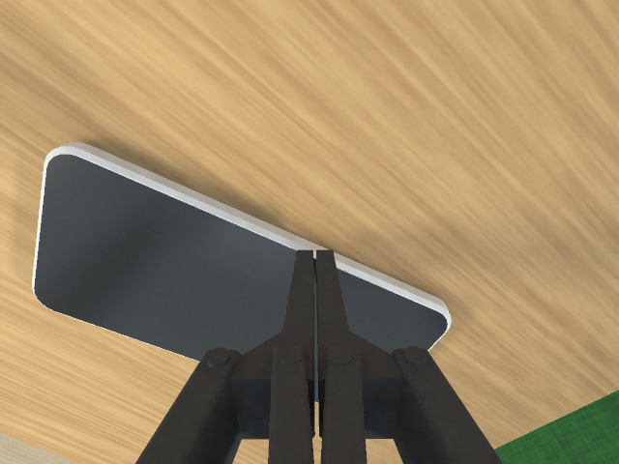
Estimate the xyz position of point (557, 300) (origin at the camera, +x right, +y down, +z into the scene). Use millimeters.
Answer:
(99, 27, 138)

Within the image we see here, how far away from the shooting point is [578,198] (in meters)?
0.117

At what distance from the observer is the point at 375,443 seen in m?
0.191

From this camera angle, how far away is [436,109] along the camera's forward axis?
0.105m

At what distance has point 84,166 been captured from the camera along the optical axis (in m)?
0.110

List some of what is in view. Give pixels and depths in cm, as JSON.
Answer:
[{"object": "phone", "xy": [192, 265], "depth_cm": 12.7}]

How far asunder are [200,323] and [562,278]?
144 mm

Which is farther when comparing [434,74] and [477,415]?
[477,415]

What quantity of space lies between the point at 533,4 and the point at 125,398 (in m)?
0.233

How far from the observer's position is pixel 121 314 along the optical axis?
0.141 meters

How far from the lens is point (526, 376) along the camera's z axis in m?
0.160

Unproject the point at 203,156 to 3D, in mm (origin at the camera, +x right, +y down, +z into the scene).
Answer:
(-35, -25, 115)

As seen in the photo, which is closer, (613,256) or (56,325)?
(613,256)

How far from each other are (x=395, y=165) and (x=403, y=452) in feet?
0.264

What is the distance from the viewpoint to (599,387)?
16.2cm

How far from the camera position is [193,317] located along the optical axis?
140 mm

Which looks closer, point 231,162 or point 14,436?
point 231,162

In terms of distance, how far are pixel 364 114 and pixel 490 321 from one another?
0.102m
